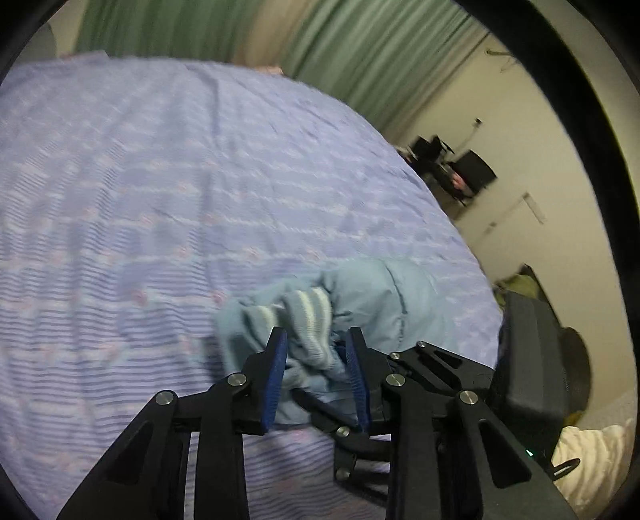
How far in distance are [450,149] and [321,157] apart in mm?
2097

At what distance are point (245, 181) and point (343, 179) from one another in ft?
0.764

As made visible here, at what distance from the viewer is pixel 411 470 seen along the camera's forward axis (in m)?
0.040

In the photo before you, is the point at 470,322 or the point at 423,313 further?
the point at 470,322

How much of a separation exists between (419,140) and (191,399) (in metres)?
2.611

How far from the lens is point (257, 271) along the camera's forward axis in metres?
0.267

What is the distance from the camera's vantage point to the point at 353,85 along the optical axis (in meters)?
1.667

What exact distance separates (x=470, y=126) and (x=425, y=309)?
2.635 meters

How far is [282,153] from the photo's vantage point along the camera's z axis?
427 millimetres

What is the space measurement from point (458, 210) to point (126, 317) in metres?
2.487

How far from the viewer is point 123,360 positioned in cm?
15.5

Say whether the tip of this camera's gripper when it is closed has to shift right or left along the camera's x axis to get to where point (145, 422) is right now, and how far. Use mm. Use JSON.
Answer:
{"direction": "left", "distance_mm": 51}

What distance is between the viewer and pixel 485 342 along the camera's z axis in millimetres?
467

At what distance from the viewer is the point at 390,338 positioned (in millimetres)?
178

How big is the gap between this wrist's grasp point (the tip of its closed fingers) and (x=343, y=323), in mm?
47

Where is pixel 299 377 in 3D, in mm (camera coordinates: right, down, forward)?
(-13, 73, 156)

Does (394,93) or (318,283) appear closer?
(318,283)

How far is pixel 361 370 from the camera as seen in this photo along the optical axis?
3.36 inches

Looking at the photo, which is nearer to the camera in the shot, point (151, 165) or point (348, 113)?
point (151, 165)

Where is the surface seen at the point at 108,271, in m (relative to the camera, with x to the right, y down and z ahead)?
(-0.211, 0.001, 0.181)

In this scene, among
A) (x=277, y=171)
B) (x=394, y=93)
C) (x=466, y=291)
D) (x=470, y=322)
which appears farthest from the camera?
(x=394, y=93)

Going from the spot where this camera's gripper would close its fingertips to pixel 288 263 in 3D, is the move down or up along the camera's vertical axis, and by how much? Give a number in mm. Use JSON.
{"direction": "up", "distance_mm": 44}

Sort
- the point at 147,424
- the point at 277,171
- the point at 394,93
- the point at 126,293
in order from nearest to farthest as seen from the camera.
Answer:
the point at 147,424 < the point at 126,293 < the point at 277,171 < the point at 394,93

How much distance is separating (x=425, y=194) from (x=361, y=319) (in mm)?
794

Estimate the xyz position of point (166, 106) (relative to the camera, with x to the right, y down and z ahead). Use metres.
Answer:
(-0.313, -0.338, 0.349)

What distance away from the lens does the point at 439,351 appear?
0.167 metres

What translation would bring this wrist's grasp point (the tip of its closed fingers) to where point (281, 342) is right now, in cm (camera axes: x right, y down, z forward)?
(-1.6, -0.2, -2.4)
